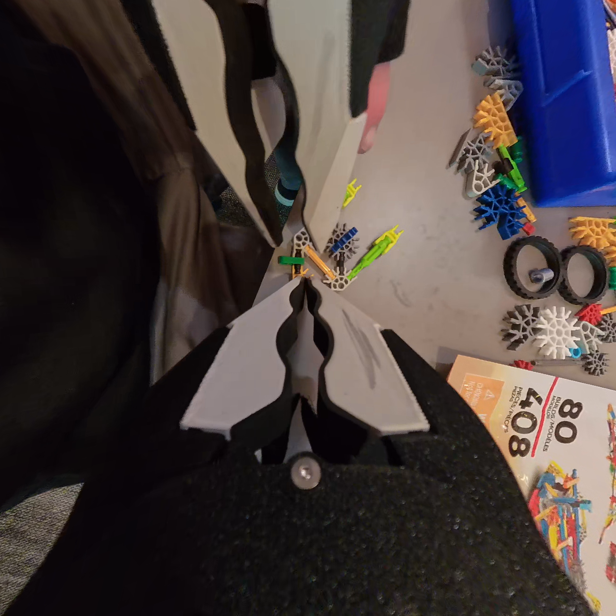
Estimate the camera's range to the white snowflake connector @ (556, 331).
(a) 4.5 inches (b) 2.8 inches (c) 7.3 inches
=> (c)
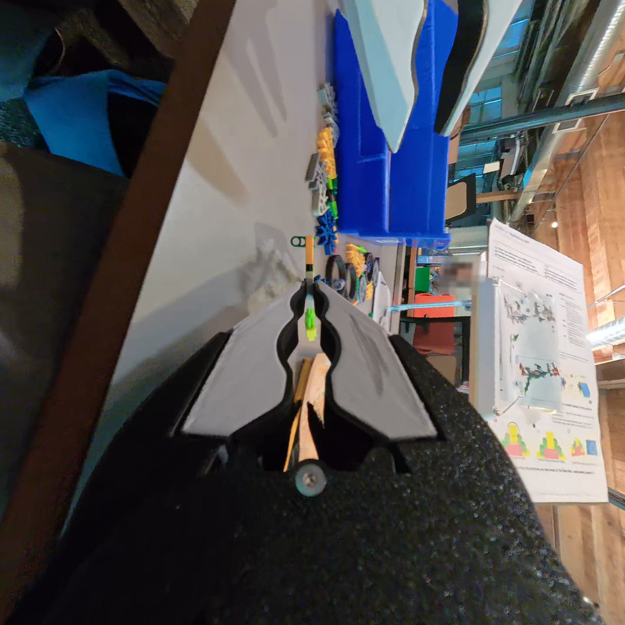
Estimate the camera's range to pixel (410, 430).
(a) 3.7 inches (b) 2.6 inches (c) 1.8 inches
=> (b)
